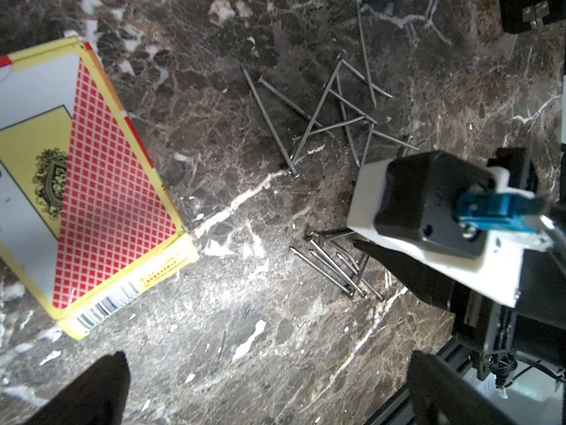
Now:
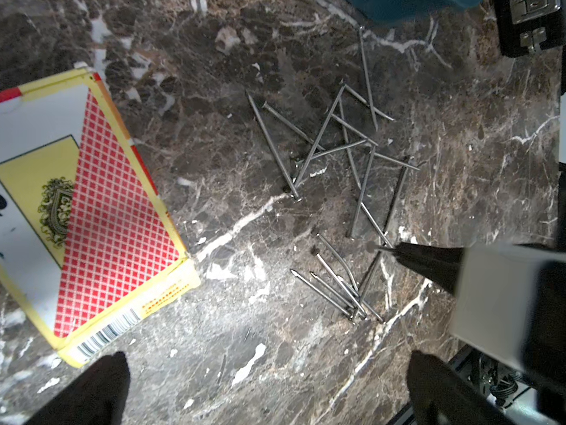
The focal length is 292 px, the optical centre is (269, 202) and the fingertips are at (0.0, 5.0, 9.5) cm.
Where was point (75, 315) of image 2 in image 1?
[73, 287]
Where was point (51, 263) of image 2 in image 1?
[47, 234]
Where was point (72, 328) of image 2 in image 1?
[70, 299]
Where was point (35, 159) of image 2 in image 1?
[28, 129]
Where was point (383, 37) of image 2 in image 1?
[381, 11]
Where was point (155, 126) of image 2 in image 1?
[150, 100]
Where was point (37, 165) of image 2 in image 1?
[30, 135]
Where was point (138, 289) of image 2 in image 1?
[136, 261]
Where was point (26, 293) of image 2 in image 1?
[23, 265]
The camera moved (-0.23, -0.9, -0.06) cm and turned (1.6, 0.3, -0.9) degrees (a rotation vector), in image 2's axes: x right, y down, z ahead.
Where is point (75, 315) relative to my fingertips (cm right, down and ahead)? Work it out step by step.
In image 1: (73, 287)
Lens distortion: small
Corrected for the turn = (73, 287) rotated by (-1.6, -0.3, 0.9) degrees = (68, 293)
Disparity in y = 293 - 315 = -22 px
Pixels from centre = 293 - 202 = 91 px
Depth = (focal length · move down - pixels from centre · move ahead) / disparity = (292 · (-0.9) - 91 · (-0.06)) / (-22) = (-262.8 - (-5.46)) / (-22) = -257.34 / (-22) = 11.7 cm
Right of the camera ≈ -7.8 cm
Down from the camera ≈ 4.2 cm
From the fingertips = (right, down, depth) - fingertips = (-7.8, 4.2, 11.7) - (0.0, 5.0, 9.5) = (-7.8, -0.8, 2.2) cm
Would the fingertips close on that exact spot? no
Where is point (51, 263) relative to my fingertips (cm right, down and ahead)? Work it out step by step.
In image 1: (47, 234)
Lens distortion: small
Corrected for the turn = (47, 234) rotated by (-1.6, -0.3, 0.9) degrees = (43, 239)
Disparity in y = 239 - 263 = -24 px
Pixels from centre = 239 - 202 = 37 px
Depth = (focal length · move down - pixels from centre · move ahead) / disparity = (292 · (-0.9) - 37 · (-0.06)) / (-24) = (-262.8 - (-2.22)) / (-24) = -260.58 / (-24) = 10.9 cm
Right of the camera ≈ -8.1 cm
Down from the camera ≈ 2.1 cm
From the fingertips = (right, down, depth) - fingertips = (-8.1, 2.1, 10.9) - (0.0, 5.0, 9.5) = (-8.1, -2.9, 1.4) cm
Would the fingertips close on that exact spot? no
